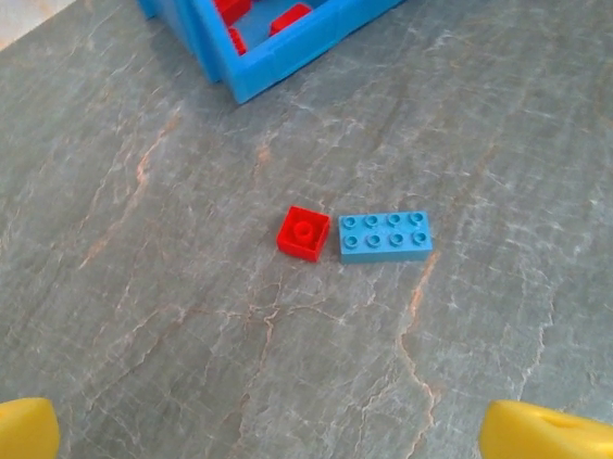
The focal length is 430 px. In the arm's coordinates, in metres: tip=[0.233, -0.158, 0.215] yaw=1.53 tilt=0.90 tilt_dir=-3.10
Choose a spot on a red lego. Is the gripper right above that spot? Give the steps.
Red lego: pixel (303, 232)
Spot straight below the gripper: (306, 448)
Error right in the picture ≈ 0.006 m
Error up in the picture ≈ 0.151 m
Picture right, in the arm's axes = (cos(yaw), sin(yaw)) = (cos(1.53), sin(1.53)) = (0.041, 0.999)
Picture up, in the arm's axes = (-sin(yaw), cos(yaw)) = (-0.999, 0.041)
Move = error right × picture right + error up × picture up = 0.006 × (0.041, 0.999) + 0.151 × (-0.999, 0.041) = (-0.151, 0.012) m
New position = tip + move = (0.233, -0.158) + (-0.151, 0.012) = (0.082, -0.146) m
Distance to move = √((-0.151)² + 0.012²) = 0.151 m
Lined up (within 0.02 m)? 0.151 ≥ 0.02, so no
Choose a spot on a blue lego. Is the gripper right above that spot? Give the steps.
Blue lego: pixel (386, 236)
Spot straight below the gripper: (306, 448)
Error right in the picture ≈ 0.065 m
Error up in the picture ≈ 0.140 m
Picture right, in the arm's axes = (cos(yaw), sin(yaw)) = (cos(1.53), sin(1.53)) = (0.041, 0.999)
Picture up, in the arm's axes = (-sin(yaw), cos(yaw)) = (-0.999, 0.041)
Move = error right × picture right + error up × picture up = 0.065 × (0.041, 0.999) + 0.140 × (-0.999, 0.041) = (-0.137, 0.071) m
New position = tip + move = (0.233, -0.158) + (-0.137, 0.071) = (0.096, -0.087) m
Distance to move = √((-0.137)² + 0.071²) = 0.154 m
Lined up (within 0.02 m)? 0.154 ≥ 0.02, so no
